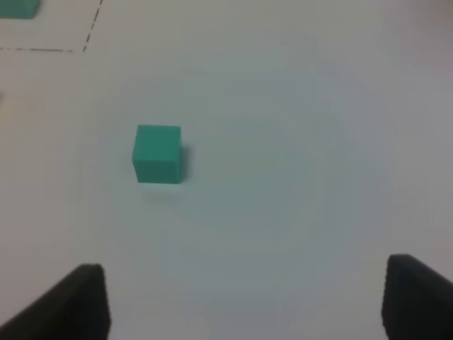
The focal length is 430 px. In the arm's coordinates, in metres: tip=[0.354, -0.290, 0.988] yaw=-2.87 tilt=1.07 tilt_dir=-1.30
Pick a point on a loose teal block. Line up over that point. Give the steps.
Loose teal block: pixel (158, 154)
Where the gripper would land: below the picture
Gap right in the picture ≈ -0.055 m
Gap up in the picture ≈ 0.195 m
Picture right, in the arm's axes = (cos(yaw), sin(yaw)) = (cos(-2.87), sin(-2.87)) = (-0.963, -0.268)
Picture up, in the arm's axes = (-sin(yaw), cos(yaw)) = (0.268, -0.963)
Move = gap right × picture right + gap up × picture up = -0.055 × (-0.963, -0.268) + 0.195 × (0.268, -0.963) = (0.105, -0.173) m
Goal = tip + move = (0.354, -0.290) + (0.105, -0.173) = (0.459, -0.463) m
Distance to move = √(0.105² + (-0.173)²) = 0.202 m
Already lined up (within 0.02 m)? 0.202 ≥ 0.02, so no
